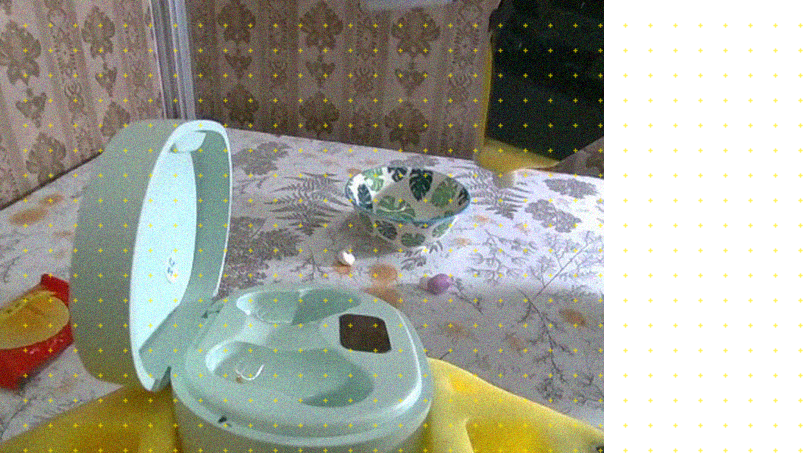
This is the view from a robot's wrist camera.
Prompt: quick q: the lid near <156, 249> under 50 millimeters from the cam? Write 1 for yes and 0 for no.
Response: 0

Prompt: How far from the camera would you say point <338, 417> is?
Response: Roughly 62 millimeters.

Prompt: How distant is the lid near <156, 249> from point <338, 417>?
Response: Roughly 41 millimeters.

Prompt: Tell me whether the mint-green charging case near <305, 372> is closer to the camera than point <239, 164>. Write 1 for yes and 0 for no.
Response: 1

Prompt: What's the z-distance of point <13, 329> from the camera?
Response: Roughly 383 millimeters.

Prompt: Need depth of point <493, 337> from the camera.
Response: Roughly 405 millimeters.

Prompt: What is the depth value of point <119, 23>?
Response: Roughly 729 millimeters.

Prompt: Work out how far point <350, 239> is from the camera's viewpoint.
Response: Roughly 530 millimeters.

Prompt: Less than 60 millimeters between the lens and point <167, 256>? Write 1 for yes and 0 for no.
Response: 0

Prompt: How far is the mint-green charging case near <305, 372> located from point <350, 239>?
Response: Roughly 458 millimeters.

